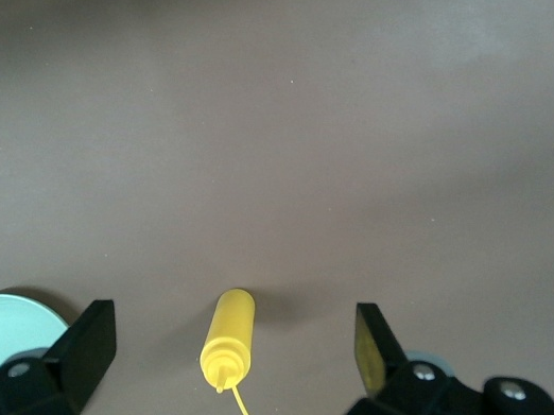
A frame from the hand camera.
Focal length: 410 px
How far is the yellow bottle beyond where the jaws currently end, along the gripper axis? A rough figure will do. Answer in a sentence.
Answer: I'd say 192 mm.
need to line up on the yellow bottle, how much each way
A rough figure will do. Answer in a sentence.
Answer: Translate 23 mm left and 135 mm down.
